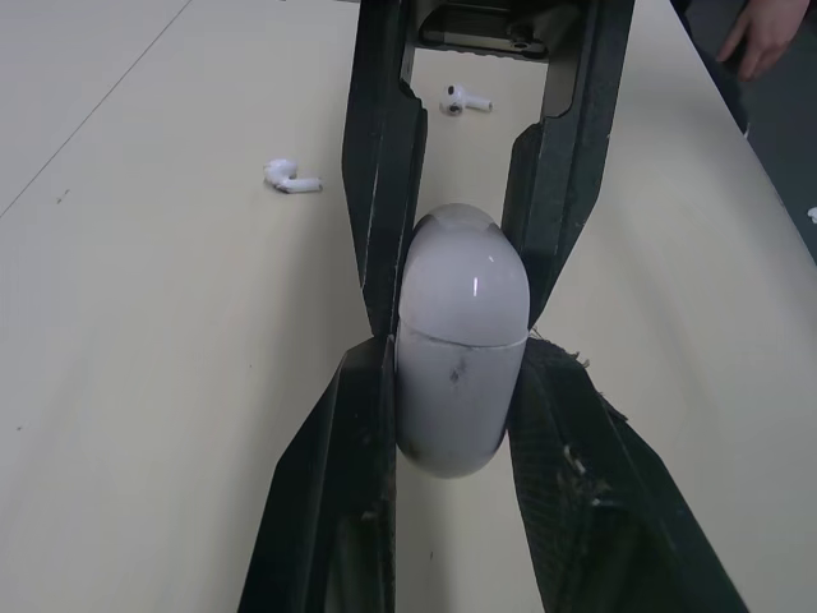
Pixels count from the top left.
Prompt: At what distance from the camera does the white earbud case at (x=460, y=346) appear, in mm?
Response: Its depth is about 72 millimetres.

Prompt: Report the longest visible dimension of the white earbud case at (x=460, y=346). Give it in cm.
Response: Best guess, 4.8 centimetres.

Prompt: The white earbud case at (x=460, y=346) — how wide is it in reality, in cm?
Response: The white earbud case at (x=460, y=346): about 1.9 centimetres.

